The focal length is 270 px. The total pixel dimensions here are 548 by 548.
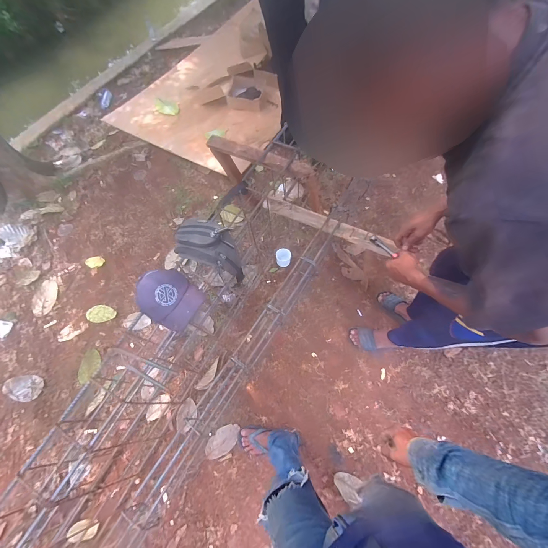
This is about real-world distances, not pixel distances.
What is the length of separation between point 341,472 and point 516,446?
0.73 m

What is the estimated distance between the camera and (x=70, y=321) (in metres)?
1.38

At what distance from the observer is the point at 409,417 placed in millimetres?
1180

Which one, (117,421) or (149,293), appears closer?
(149,293)

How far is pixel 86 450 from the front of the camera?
1110mm

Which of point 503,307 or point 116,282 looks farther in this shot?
point 116,282

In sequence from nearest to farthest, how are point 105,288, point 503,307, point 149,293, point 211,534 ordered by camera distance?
point 503,307
point 149,293
point 211,534
point 105,288

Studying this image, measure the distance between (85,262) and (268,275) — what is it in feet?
3.38

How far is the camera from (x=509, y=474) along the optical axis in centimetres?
36.2

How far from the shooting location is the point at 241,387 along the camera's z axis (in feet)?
3.97

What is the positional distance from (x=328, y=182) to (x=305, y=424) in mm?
1342

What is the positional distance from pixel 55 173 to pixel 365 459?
245.3cm

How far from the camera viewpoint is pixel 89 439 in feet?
3.71

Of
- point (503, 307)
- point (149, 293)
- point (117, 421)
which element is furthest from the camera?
point (117, 421)

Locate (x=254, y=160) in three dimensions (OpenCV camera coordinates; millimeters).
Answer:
(-83, -480, 1154)

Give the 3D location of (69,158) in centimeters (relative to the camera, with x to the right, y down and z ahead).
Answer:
(-160.6, -90.4, 214.1)

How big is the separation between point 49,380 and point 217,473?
87.4cm

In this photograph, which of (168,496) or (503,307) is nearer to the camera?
(503,307)

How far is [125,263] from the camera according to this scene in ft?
4.97

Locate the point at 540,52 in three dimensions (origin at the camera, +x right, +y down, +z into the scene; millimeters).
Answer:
(277, -229, 287)

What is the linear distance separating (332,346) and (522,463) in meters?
0.86

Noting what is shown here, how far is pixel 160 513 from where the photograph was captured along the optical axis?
3.340 feet

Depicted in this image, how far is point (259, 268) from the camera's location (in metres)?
1.44
